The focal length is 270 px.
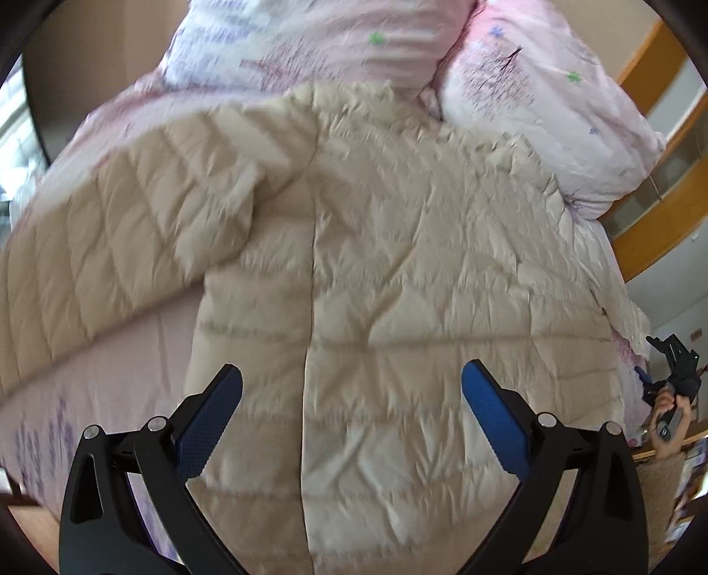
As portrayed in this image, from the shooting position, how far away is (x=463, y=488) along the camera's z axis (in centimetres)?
12.7

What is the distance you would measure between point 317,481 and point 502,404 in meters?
0.104

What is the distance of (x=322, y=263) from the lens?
180 millimetres

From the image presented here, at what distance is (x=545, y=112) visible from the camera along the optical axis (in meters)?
0.291

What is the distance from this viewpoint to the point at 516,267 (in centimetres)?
24.0

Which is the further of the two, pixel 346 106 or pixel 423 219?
pixel 346 106

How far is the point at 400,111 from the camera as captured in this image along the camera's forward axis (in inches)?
11.40

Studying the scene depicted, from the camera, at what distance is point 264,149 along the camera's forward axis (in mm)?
197

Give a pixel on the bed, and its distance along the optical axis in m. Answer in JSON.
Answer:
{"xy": [128, 366], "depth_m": 0.131}

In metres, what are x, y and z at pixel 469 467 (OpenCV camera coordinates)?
(0.074, 0.114, 0.135)

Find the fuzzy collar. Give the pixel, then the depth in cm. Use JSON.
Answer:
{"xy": [354, 94], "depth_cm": 26.6}

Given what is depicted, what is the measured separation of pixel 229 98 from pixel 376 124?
0.700ft

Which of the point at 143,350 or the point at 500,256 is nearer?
the point at 143,350

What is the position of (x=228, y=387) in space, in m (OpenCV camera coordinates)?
(-0.048, 0.039, 0.093)

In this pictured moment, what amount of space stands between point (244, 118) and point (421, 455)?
309 millimetres

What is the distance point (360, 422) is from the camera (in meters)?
0.138

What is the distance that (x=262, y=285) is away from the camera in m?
0.160

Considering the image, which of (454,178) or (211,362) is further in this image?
(454,178)

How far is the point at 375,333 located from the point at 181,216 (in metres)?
0.153
